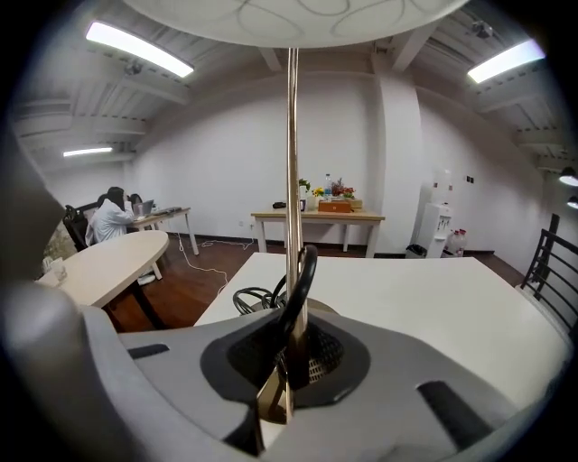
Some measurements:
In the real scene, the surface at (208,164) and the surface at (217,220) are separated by 102.8 centimeters, point to point.
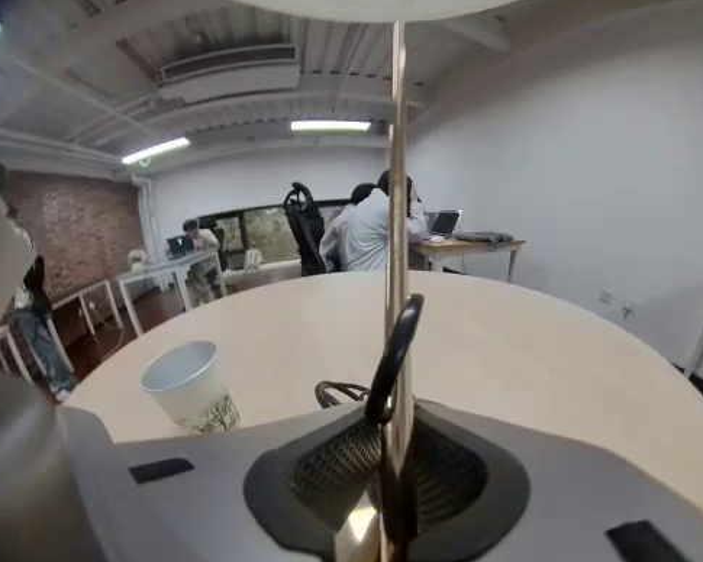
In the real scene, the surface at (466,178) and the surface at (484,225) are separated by 68.7 centimeters, point to point.
